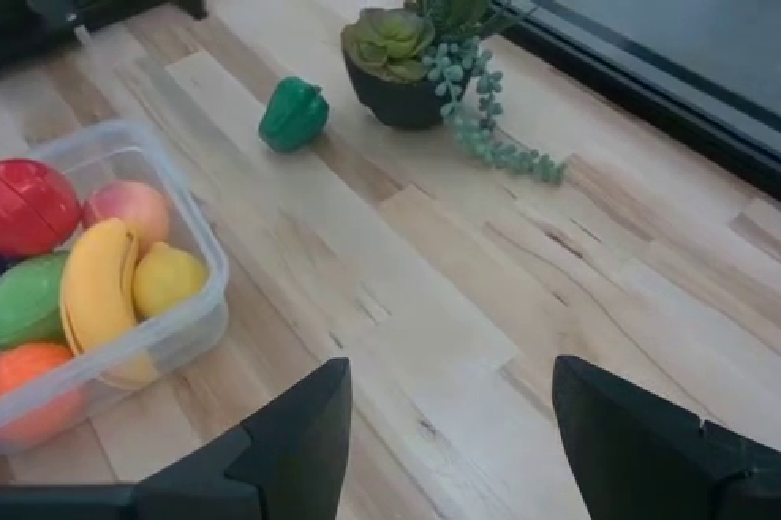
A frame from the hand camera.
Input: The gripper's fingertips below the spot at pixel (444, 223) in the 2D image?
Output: Yes.
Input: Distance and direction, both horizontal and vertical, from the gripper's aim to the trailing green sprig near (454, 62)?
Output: Right: 2.4 cm, up: 7.8 cm.
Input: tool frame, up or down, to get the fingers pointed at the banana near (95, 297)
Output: Down.
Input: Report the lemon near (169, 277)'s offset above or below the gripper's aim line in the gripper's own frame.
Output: Down: 4.1 cm.
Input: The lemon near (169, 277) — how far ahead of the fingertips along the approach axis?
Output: 18.0 cm.
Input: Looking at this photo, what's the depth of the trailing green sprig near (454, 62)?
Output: 36.3 cm.
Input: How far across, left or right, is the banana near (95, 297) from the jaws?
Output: Left: 17.5 cm.
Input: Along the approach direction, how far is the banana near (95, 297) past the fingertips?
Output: 15.5 cm.
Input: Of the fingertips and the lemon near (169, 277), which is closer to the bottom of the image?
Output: The fingertips.
